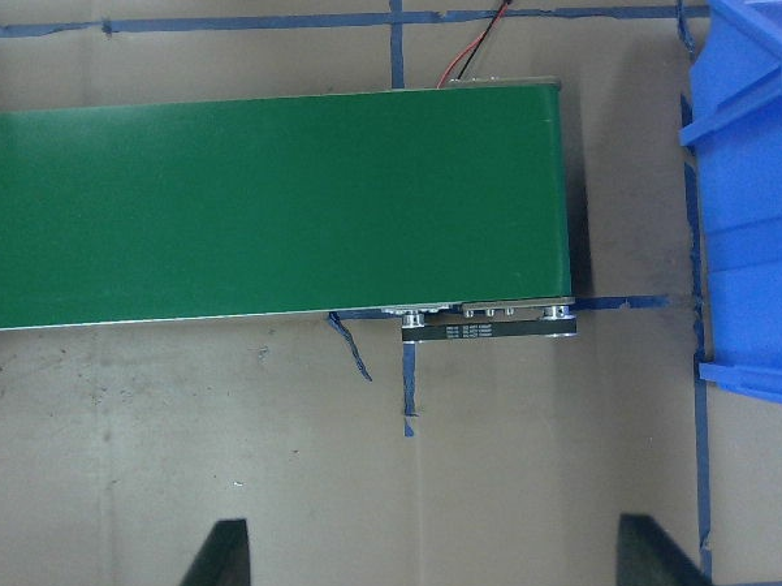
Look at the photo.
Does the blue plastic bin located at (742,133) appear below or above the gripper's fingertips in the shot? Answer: Above.
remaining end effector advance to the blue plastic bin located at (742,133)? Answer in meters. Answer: 0.283 meters.
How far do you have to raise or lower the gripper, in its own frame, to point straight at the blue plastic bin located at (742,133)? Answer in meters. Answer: Up by 0.153 meters.
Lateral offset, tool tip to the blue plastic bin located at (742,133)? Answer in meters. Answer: Right by 0.238 meters.
